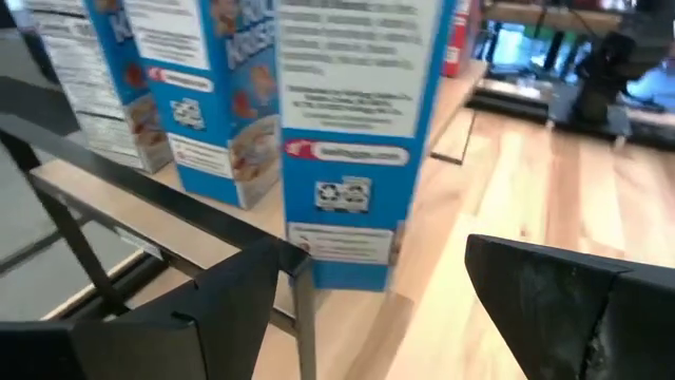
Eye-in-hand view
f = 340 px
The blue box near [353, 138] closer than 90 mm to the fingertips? yep
